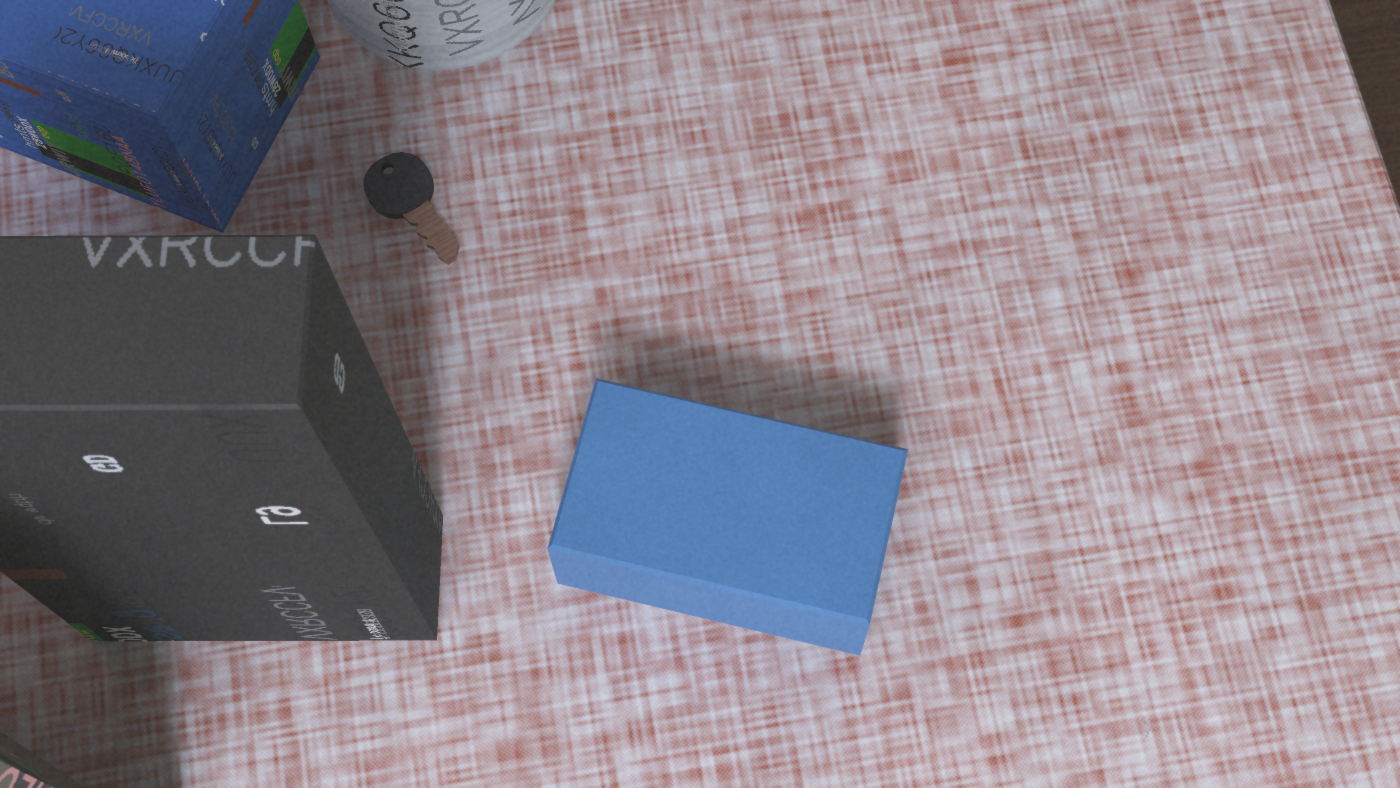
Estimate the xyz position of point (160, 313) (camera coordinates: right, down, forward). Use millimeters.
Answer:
(-102, -15, 360)

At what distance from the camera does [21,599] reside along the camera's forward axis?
1.742ft

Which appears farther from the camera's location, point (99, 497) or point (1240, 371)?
point (1240, 371)

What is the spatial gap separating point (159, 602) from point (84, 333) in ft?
0.474

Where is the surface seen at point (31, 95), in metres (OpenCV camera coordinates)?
(-0.186, -0.083, 0.528)

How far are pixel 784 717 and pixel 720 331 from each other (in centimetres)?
11.5

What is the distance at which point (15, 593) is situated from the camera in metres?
0.532

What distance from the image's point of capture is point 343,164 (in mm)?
579

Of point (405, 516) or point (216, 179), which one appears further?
point (216, 179)

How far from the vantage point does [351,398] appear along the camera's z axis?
1.320 feet

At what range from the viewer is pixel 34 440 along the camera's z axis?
37.0 cm

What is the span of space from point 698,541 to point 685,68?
0.168m

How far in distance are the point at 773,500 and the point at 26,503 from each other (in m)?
0.188

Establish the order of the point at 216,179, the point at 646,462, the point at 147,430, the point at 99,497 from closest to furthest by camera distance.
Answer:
1. the point at 147,430
2. the point at 99,497
3. the point at 646,462
4. the point at 216,179

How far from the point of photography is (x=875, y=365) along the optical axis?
554 mm

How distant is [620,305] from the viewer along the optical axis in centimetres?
56.1

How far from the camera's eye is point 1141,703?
0.518 m

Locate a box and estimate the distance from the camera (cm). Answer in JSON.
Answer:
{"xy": [204, 446], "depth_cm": 37.3}
